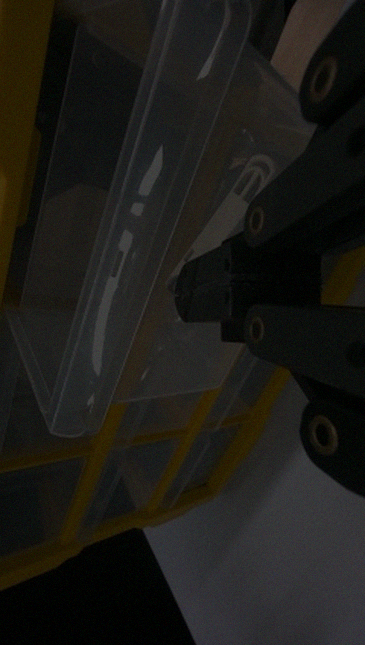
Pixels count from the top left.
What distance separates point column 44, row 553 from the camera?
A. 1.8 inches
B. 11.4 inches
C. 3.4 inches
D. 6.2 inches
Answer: B
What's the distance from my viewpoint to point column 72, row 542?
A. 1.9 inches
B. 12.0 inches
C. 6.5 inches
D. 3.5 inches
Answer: B
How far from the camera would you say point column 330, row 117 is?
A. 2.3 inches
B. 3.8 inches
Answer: A
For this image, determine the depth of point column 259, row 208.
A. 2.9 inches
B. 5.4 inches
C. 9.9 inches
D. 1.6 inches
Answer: A
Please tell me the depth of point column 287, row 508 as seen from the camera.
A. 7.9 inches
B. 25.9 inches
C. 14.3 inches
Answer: C
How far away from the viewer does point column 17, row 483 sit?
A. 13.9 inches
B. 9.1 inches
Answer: B
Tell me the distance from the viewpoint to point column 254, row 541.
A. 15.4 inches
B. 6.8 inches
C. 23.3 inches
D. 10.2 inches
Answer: A
